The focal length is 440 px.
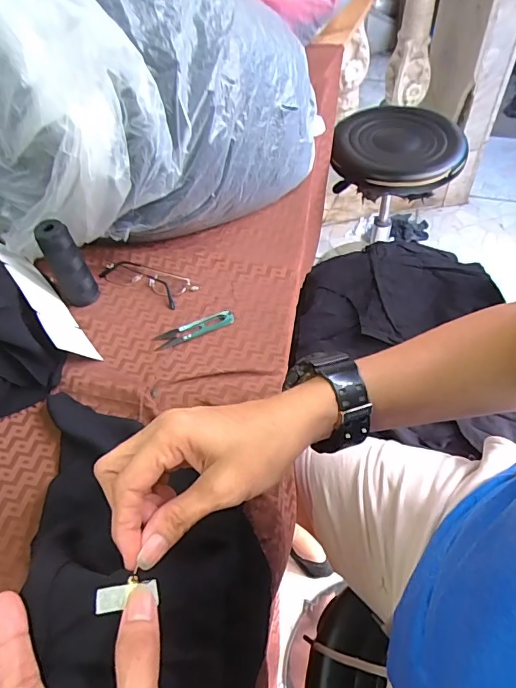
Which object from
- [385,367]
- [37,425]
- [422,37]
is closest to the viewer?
[385,367]

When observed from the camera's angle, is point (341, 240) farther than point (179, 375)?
Yes

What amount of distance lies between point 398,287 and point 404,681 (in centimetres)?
53.1

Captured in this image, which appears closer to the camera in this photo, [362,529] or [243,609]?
[243,609]

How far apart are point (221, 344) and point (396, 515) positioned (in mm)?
275

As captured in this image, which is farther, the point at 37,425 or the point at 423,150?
the point at 423,150

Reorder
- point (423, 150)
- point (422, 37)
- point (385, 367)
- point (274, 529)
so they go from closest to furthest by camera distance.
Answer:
point (385, 367) → point (274, 529) → point (423, 150) → point (422, 37)

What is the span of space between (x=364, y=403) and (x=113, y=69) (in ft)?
1.339

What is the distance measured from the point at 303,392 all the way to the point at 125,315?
0.353 meters

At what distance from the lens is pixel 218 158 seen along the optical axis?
53.8 centimetres

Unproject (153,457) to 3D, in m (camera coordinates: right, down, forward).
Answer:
(-0.059, 0.065, 0.251)

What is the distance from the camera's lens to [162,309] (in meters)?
0.574

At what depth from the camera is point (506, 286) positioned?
1464mm

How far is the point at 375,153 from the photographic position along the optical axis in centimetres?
100.4

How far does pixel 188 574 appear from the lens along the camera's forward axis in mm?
356

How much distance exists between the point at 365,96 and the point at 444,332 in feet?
6.998

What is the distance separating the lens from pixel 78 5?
1.365 ft

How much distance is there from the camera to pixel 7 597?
233mm

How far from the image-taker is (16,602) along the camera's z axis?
9.17 inches

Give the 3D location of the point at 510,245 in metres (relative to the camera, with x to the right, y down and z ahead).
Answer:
(0.833, -0.325, 1.461)

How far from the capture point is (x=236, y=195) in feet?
1.976

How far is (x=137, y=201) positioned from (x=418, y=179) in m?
0.689

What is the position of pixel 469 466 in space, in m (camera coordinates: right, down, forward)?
(0.242, 0.140, 0.507)
